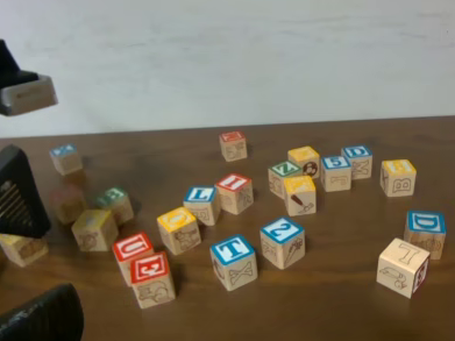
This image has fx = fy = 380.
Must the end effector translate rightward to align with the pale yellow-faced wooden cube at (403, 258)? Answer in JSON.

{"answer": true}

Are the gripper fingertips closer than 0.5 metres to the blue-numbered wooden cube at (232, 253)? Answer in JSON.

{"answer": true}

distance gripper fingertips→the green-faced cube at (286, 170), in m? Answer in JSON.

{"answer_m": 0.337}

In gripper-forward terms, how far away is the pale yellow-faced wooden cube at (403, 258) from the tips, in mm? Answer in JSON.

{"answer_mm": 175}

